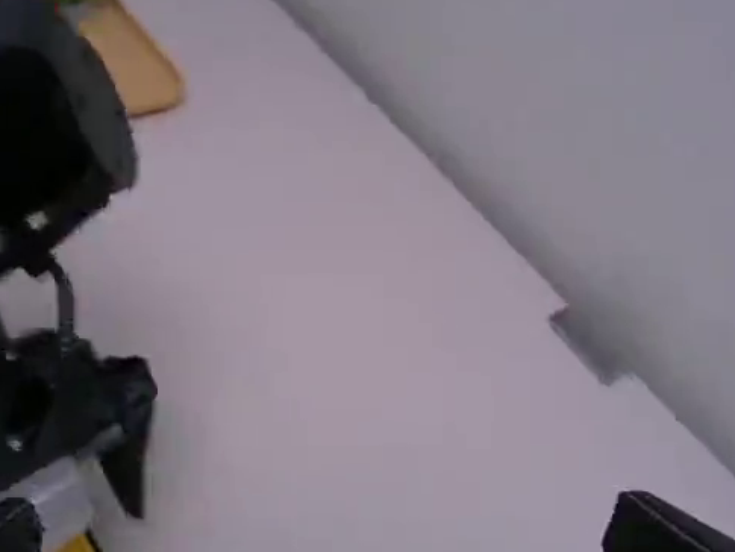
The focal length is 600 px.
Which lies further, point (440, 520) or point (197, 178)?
point (197, 178)

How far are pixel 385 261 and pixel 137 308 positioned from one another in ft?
0.61

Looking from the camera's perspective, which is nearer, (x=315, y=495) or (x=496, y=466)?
(x=315, y=495)

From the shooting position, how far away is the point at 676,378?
17.83 inches

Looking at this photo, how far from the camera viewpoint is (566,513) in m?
0.36

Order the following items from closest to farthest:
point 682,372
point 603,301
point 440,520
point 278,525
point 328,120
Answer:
point 278,525 → point 440,520 → point 682,372 → point 603,301 → point 328,120

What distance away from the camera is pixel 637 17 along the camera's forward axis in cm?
40.1

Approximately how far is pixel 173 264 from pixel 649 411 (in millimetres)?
355

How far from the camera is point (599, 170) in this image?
45.3 centimetres

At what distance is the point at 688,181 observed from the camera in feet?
1.33

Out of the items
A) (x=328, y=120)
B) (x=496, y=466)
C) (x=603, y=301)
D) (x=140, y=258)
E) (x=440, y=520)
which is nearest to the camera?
(x=440, y=520)

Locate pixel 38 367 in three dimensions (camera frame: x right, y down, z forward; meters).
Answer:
(-0.123, 0.034, 0.212)

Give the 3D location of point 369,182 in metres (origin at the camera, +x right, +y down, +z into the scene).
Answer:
(0.000, -0.079, 0.518)

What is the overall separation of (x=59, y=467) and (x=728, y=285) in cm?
40.7

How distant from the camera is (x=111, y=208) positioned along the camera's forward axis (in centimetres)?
43.1

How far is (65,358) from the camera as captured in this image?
0.22m

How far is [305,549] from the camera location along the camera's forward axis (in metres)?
0.31

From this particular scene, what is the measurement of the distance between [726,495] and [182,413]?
361mm

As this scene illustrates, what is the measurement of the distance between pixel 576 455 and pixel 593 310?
0.14 meters

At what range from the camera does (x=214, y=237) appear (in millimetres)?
437

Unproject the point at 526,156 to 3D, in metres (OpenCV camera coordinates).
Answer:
(0.129, -0.096, 0.501)

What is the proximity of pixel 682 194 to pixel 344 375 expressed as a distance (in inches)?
9.99

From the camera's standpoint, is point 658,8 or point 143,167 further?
point 143,167
